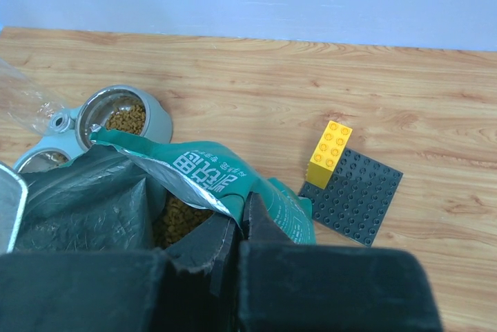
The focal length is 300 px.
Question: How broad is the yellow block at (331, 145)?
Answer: 32 mm

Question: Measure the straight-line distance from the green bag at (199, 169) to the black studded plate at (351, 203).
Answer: 370 mm

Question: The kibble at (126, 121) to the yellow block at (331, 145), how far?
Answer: 359 mm

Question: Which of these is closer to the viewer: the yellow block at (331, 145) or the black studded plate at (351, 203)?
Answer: the yellow block

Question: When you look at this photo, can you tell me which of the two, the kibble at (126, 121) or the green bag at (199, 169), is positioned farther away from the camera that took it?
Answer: the kibble

